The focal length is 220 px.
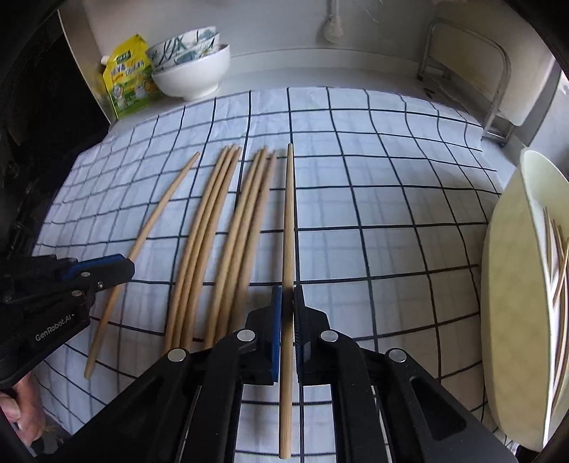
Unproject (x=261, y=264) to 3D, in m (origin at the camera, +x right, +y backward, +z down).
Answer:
(-0.016, -0.147, 0.014)

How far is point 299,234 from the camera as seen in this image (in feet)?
0.51

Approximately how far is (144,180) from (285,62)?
331 millimetres

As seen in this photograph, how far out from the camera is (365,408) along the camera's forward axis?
42mm

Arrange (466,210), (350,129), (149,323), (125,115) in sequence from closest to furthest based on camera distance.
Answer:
(149,323) < (466,210) < (350,129) < (125,115)

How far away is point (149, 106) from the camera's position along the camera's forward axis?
0.32m

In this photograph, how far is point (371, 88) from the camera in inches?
10.51

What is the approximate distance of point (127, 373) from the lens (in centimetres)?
11.2

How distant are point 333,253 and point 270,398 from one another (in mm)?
104

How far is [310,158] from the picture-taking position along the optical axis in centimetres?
18.9

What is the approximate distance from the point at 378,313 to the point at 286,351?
0.06 metres

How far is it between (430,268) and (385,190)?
75mm

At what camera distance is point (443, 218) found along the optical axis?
151 mm

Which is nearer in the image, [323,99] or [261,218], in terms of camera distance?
[261,218]

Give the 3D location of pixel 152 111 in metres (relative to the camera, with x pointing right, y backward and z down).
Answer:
(-0.254, -0.302, -0.250)

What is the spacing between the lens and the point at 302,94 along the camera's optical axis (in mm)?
214

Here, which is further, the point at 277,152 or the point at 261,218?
the point at 277,152
